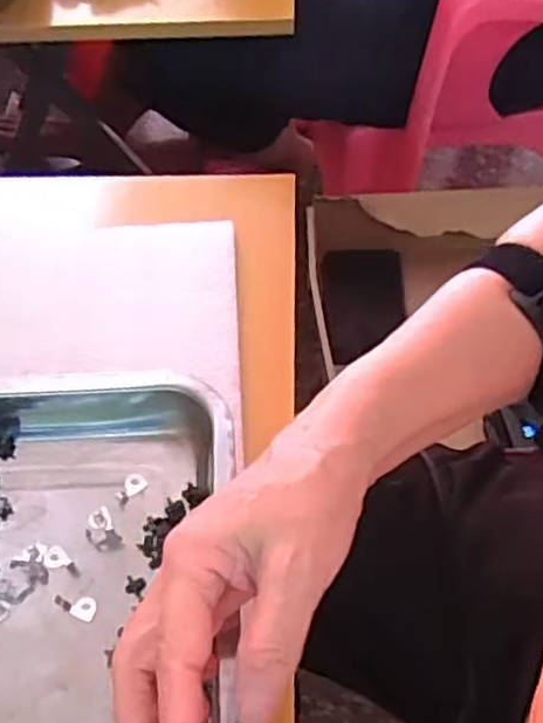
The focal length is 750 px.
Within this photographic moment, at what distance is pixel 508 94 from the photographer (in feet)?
2.91

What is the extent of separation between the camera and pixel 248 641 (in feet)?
0.91

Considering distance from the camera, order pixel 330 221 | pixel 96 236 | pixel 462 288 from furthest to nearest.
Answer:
pixel 330 221, pixel 96 236, pixel 462 288

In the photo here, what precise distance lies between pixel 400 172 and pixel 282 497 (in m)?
0.71

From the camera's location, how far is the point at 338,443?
318mm

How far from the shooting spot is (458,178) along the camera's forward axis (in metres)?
1.30

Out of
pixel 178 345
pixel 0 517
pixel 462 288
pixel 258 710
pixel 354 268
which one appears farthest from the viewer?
pixel 354 268

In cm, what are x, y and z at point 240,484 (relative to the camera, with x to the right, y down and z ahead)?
(-1.4, 5.2, 30.8)

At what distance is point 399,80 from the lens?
2.787ft

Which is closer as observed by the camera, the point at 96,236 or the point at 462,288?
the point at 462,288

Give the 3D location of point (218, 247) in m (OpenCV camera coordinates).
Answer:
(-0.040, -0.081, 0.540)

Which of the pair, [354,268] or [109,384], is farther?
[354,268]

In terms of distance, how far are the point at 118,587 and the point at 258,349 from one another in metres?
0.22

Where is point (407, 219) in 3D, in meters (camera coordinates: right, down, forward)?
(0.134, -0.141, 0.772)

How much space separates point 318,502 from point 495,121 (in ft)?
2.40

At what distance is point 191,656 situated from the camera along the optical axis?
0.893 ft

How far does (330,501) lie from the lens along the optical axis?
0.30m

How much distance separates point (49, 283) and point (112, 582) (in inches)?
9.18

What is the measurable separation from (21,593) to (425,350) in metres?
0.25

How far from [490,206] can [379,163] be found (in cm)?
21.4

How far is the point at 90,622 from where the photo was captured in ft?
1.29

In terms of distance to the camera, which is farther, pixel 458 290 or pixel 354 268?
pixel 354 268

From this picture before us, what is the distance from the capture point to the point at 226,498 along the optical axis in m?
0.30
